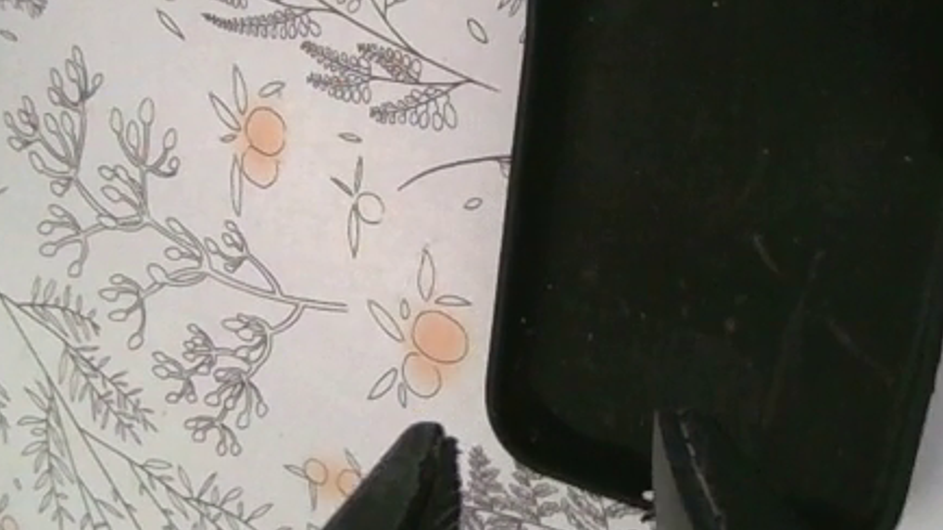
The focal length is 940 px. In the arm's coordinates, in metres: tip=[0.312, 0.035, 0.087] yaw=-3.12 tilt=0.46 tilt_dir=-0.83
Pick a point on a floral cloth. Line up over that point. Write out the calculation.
Floral cloth: pixel (137, 31)
Where the gripper would land: (704, 283)
Offset right in the picture ≈ -0.127 m
Offset up in the picture ≈ 0.047 m
Picture right, in the arm's axes = (cos(yaw), sin(yaw)) = (cos(-3.12), sin(-3.12)) = (-1.000, -0.022)
Picture up, in the arm's axes = (-sin(yaw), cos(yaw)) = (0.022, -1.000)
Move = offset right * picture right + offset up * picture up = -0.127 * (-1.000, -0.022) + 0.047 * (0.022, -1.000) = (0.128, -0.044) m
New position = tip + move = (0.312, 0.035) + (0.128, -0.044) = (0.440, -0.009) m
Length of the move = sqrt(0.128^2 + (-0.044)^2) = 0.135 m
Lined up before the move (within 0.02 m)? 0.135 >= 0.02, so no
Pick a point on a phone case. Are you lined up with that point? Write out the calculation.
Phone case: pixel (770, 31)
Where the gripper would land: (704, 283)
Offset right in the picture ≈ 0.011 m
Offset up in the picture ≈ 0.045 m
Picture right, in the arm's axes = (cos(yaw), sin(yaw)) = (cos(-3.12), sin(-3.12)) = (-1.000, -0.022)
Picture up, in the arm's axes = (-sin(yaw), cos(yaw)) = (0.022, -1.000)
Move = offset right * picture right + offset up * picture up = 0.011 * (-1.000, -0.022) + 0.045 * (0.022, -1.000) = (-0.010, -0.045) m
New position = tip + move = (0.312, 0.035) + (-0.010, -0.045) = (0.302, -0.010) m
Length of the move = sqrt((-0.010)^2 + (-0.045)^2) = 0.046 m
Lined up (within 0.02 m)? 0.046 >= 0.02, so no
